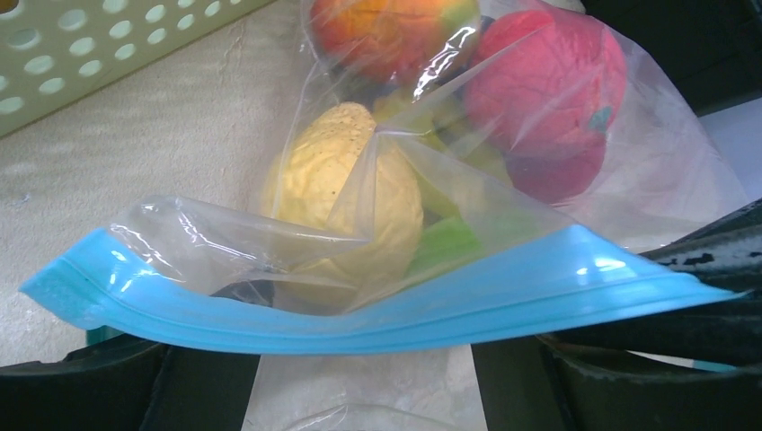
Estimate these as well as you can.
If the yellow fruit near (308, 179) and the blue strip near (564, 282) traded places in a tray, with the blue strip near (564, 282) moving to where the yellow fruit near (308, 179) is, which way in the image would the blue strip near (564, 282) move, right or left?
left
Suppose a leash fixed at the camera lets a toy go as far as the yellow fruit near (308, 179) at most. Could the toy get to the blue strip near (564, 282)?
yes
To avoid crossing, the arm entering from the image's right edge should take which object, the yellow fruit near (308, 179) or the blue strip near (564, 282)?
the blue strip
